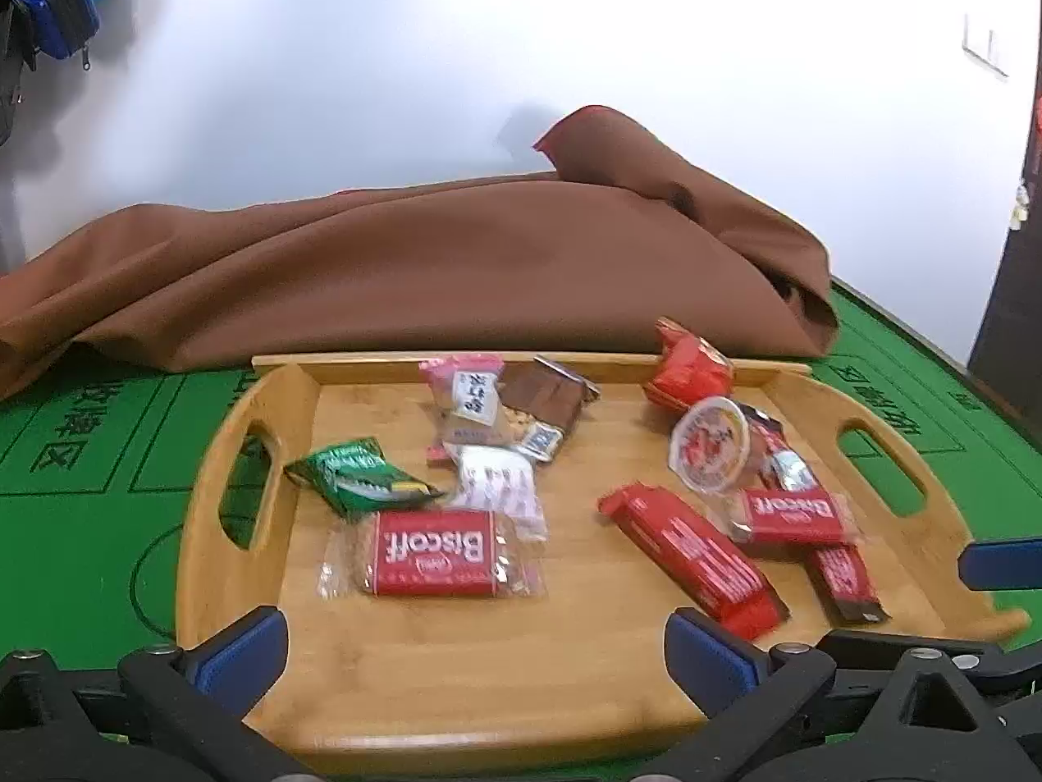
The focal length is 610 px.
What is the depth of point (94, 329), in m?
0.343
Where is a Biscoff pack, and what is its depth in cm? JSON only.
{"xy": [436, 555], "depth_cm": 23.4}
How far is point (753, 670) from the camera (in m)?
0.099
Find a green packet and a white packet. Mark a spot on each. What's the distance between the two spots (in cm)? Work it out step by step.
Green packet: at (358, 473), depth: about 25.8 cm
White packet: at (497, 481), depth: about 26.3 cm
Difference across the image: about 6.0 cm
Depth difference = 26.3 - 25.8 = 0.5 cm
Distance = sqrt(difference across the image^2 + depth difference^2) = sqrt(6.0^2 + 0.5^2) = 6.0 cm
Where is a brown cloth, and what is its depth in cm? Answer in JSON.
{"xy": [403, 267], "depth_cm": 42.7}
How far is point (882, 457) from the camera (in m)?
0.356
